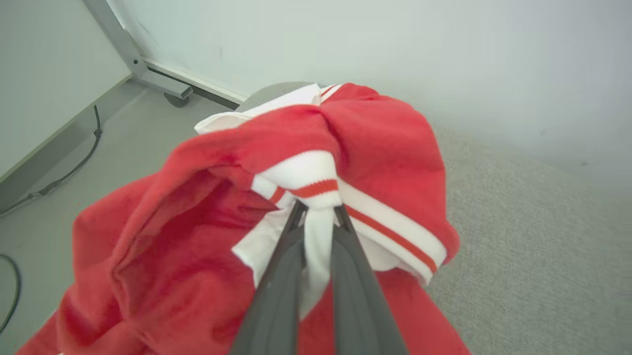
Operator: Could you estimate how far the caster located at <174, 99> is from the camera in centimetres?
Robot: 70.8 cm
Operator: For this image, is the surface at <230, 94> less than 50 cm away from the camera?
Robot: no
Operator: Give me the depth of the surface at <60, 59>. Answer in centimetres.
Robot: 51.7 cm
Operator: which is nearer, the surface at <96, 21> or the surface at <520, 233>
Robot: the surface at <520, 233>
Operator: Hey, which is nearer the camera, the surface at <52, 287> or the surface at <472, 64>?
Robot: the surface at <472, 64>
